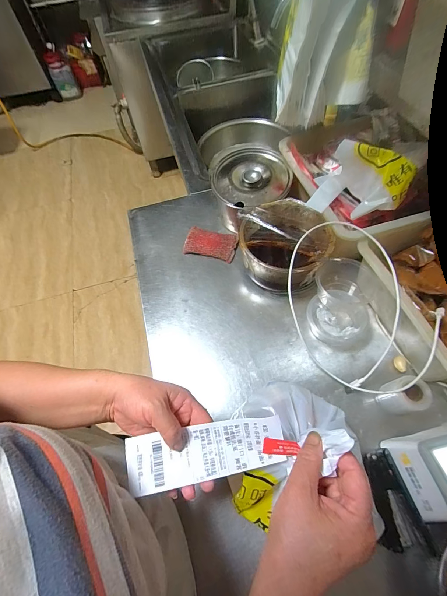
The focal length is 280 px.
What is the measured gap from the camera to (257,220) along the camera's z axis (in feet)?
1.82

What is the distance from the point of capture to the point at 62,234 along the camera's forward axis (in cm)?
178.2

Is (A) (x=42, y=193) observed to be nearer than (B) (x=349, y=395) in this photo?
No

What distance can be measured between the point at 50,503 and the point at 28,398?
0.512 ft

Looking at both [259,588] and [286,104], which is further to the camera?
[286,104]

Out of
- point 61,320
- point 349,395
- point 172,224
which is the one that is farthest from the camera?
point 61,320

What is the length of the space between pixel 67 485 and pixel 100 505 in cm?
3.2

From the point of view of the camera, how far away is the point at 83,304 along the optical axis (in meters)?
1.51

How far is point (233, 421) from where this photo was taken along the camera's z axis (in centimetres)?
30.5

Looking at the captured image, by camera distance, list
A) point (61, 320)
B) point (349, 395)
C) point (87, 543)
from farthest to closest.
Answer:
point (61, 320)
point (349, 395)
point (87, 543)

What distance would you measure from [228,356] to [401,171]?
0.42 metres

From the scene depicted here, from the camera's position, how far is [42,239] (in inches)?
69.28

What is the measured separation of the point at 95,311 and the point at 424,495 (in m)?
1.48

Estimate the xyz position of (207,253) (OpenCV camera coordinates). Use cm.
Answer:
(-3.7, -10.1, 64.1)

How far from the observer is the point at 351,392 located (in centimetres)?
47.2

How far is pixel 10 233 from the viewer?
5.926 feet

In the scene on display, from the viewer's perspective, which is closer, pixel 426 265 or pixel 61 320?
pixel 426 265

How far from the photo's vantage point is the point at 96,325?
1.46m

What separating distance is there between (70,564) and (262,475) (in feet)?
0.63

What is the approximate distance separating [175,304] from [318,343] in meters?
0.29

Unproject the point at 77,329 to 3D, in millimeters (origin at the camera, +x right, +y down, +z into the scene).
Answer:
(-759, 166, 1459)

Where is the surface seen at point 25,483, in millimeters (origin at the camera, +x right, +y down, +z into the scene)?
(-140, 131, 197)

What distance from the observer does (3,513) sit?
18.2 centimetres
